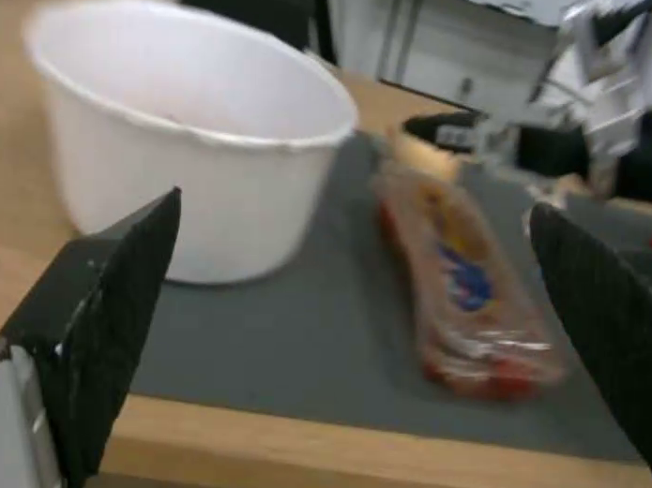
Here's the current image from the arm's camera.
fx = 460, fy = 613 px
Please report the distance between the lens and point [235, 341]. -> 11.2 inches
What is the depth value of point [263, 166]? -> 10.5 inches
Give me the range from the camera to point [34, 268]. -> 11.0 inches
How far back from the lens is point [197, 244]? -> 11.1 inches
distance from camera to point [400, 315]? -> 13.8 inches
Along the viewing direction, how far away is point [113, 277]? -> 3.6 inches
Could you estimate how far point [402, 28] is from the camera? -> 117.5 inches
